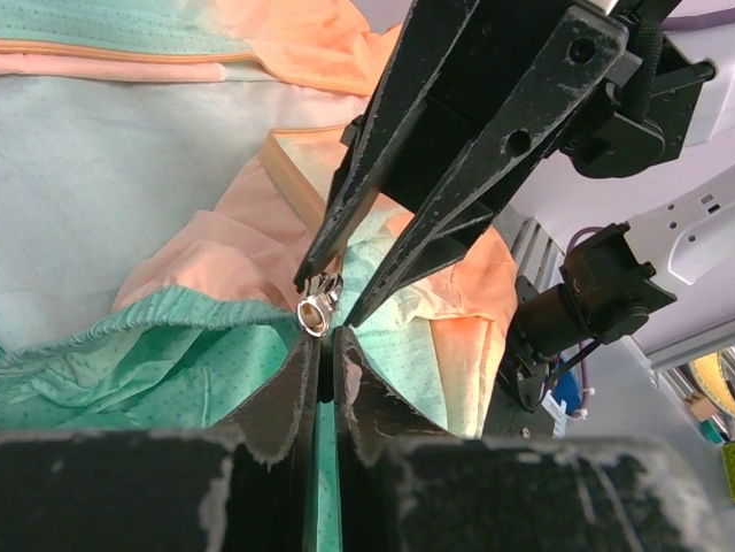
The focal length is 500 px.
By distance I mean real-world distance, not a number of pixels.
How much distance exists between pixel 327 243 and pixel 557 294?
1.288 feet

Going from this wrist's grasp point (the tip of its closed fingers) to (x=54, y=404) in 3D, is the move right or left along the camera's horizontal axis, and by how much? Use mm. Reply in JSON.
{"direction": "left", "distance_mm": 120}

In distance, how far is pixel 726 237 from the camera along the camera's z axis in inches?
15.85

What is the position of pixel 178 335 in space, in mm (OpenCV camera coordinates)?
(-96, 30, 245)

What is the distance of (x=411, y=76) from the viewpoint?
6.71 inches

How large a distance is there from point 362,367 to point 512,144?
10.1cm

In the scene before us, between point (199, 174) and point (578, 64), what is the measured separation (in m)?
0.26

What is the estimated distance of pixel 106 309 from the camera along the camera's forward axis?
0.24 m

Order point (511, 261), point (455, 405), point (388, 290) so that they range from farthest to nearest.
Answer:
point (511, 261), point (455, 405), point (388, 290)

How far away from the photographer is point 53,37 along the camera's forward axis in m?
0.29

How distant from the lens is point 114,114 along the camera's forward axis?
0.32m

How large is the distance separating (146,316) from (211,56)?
0.30 metres

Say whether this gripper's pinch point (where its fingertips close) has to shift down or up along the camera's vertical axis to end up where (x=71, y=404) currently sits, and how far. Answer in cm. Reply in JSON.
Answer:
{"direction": "down", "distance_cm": 3.6}

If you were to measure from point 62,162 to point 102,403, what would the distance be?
147 millimetres

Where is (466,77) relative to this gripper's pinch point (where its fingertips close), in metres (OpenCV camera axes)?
(0.049, -0.093, 0.040)

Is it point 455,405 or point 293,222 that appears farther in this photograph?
point 455,405

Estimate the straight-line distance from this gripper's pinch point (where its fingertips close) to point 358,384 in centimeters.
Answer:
5.1

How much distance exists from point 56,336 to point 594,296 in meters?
0.43

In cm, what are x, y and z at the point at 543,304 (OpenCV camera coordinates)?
(17.6, 2.8, 51.2)

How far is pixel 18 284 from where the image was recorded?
216mm

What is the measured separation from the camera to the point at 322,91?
535 millimetres

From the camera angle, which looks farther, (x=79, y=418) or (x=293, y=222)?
(x=293, y=222)

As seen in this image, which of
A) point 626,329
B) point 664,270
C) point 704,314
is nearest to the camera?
point 664,270

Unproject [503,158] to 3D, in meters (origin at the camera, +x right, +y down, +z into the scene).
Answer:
(0.045, -0.039, 0.168)

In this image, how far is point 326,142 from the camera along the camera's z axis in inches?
14.36

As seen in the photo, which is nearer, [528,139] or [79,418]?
[528,139]

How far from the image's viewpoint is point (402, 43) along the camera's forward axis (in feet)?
0.56
